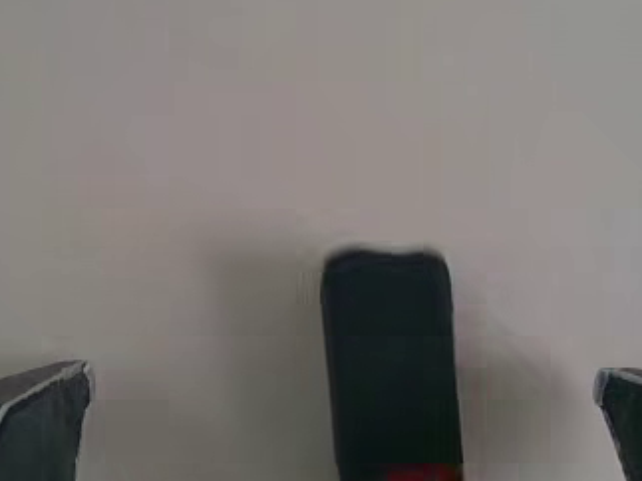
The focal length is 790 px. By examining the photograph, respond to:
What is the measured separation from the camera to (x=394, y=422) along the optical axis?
104mm

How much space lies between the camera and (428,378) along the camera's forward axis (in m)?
0.106

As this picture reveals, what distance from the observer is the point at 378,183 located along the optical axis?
0.383ft

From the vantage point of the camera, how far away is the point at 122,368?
106 mm

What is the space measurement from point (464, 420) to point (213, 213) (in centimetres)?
4.6

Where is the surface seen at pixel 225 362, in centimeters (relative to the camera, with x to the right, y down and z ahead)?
(-1.3, 1.7, 10.8)

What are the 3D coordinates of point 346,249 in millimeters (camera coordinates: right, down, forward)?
(4, 1, 114)

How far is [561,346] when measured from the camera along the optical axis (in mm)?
114

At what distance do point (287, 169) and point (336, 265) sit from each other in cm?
1.6

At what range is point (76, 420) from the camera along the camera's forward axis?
0.292 feet

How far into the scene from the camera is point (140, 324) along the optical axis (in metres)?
0.108

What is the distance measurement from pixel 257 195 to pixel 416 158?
0.080ft

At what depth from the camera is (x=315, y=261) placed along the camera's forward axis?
0.371 feet

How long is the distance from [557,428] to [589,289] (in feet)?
0.070

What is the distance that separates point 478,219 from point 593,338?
0.079 ft

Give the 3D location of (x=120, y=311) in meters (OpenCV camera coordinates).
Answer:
(-0.028, 0.010, 0.108)

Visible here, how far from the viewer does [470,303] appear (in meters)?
0.114

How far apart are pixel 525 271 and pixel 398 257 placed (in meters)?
0.019

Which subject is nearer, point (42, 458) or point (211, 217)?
point (42, 458)
